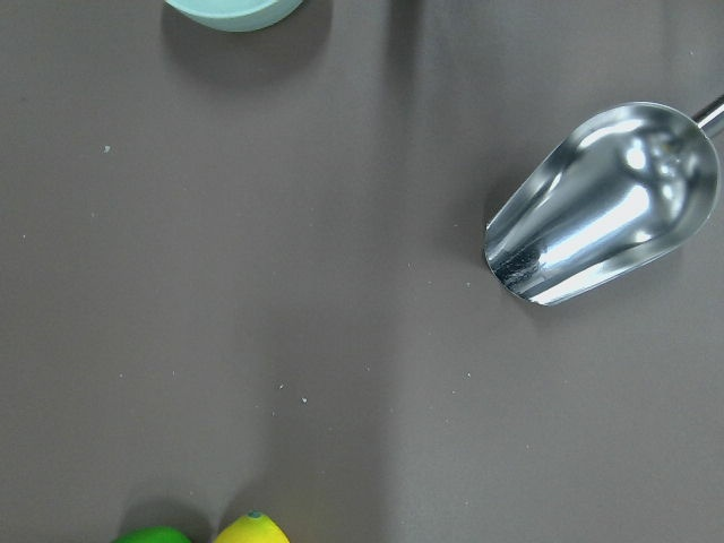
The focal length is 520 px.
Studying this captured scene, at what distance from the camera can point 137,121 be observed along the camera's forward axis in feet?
1.34

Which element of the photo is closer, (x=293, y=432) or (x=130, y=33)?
(x=293, y=432)

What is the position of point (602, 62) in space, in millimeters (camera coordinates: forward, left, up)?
(369, -169, 146)

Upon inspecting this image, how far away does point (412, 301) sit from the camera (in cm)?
37.4

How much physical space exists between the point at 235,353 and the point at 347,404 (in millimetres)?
91

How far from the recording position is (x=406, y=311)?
1.228ft

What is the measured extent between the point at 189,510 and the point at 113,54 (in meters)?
0.36

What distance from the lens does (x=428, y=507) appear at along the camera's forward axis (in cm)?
36.4

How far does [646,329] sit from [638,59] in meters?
0.19

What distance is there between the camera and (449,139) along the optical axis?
1.243 feet

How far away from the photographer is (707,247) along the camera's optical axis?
353 millimetres

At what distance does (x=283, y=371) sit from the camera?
0.38m

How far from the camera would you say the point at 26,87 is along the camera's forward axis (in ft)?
1.38

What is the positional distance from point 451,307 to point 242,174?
18.4 centimetres

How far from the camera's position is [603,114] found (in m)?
0.33

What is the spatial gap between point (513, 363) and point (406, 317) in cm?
8.0

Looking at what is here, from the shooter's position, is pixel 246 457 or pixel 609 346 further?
pixel 246 457

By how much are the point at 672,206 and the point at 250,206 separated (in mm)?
287

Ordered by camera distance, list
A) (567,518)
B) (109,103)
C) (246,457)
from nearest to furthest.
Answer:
(567,518)
(246,457)
(109,103)

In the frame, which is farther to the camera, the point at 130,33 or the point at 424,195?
the point at 130,33

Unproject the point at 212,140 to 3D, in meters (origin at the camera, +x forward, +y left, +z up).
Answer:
(0.400, 0.116, 0.099)

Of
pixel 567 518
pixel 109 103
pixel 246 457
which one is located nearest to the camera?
pixel 567 518

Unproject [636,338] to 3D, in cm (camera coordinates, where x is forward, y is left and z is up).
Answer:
(35.5, -18.5, -4.7)
